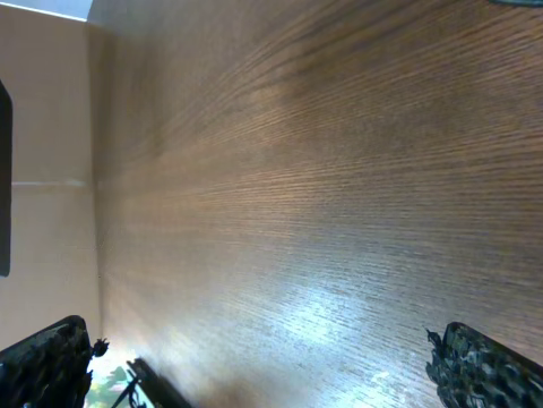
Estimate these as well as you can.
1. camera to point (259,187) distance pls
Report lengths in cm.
Roughly 28.4 cm
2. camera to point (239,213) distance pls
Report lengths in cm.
Roughly 31.2 cm
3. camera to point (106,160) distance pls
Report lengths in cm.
Roughly 76.4 cm
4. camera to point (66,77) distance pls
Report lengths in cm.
Roughly 86.8 cm
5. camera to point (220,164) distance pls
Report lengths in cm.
Roughly 33.7 cm
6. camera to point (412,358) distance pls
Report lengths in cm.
Roughly 18.0 cm
